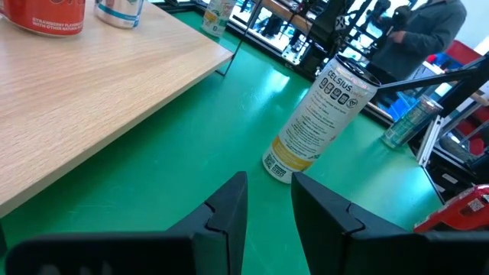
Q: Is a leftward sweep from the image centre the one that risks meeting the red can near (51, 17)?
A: yes
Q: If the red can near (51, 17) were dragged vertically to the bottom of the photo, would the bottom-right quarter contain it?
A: no
